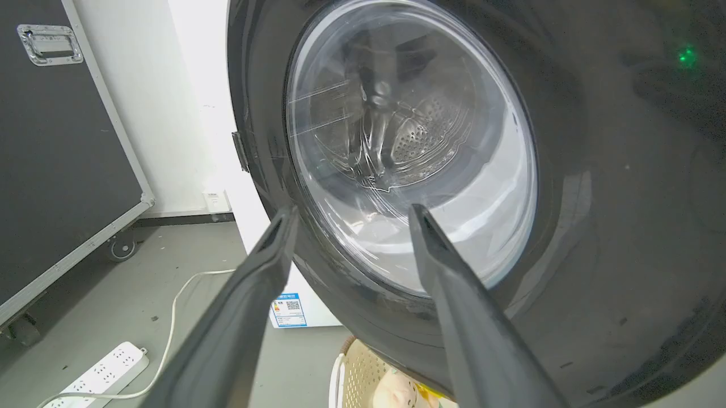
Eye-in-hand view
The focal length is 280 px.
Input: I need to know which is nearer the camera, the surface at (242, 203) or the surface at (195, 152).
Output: That's the surface at (242, 203).
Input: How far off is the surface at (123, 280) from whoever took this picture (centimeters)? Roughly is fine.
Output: That's 91 centimeters.
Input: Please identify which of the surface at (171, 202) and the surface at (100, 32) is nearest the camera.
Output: Should be the surface at (100, 32).
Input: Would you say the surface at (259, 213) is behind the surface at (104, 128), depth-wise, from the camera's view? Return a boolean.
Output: false
